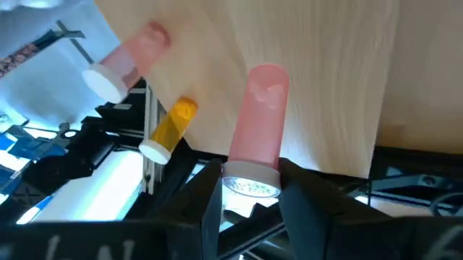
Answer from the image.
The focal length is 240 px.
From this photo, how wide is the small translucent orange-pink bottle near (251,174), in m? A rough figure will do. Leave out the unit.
0.02

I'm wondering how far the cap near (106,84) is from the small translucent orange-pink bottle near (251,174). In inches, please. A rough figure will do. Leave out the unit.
4

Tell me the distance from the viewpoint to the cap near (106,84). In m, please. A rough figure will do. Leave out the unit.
0.14

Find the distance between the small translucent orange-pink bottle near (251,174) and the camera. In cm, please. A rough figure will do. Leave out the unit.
9

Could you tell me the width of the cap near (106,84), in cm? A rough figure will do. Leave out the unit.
3

